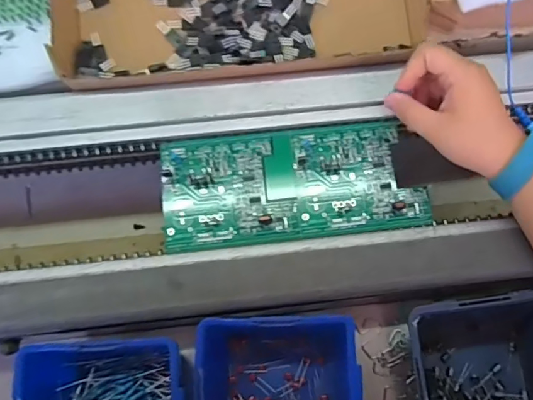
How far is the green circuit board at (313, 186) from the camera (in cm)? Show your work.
Endpoints: (163, 220), (428, 190)
Real size ≈ 22.3 cm
Size in the image = √((428 − 163)² + (220 − 190)²) = 267 px
Focal length ≈ 480 px
Depth = focal length × real size / size in the image = 480 × 22.3 / 267 = 40.1 cm
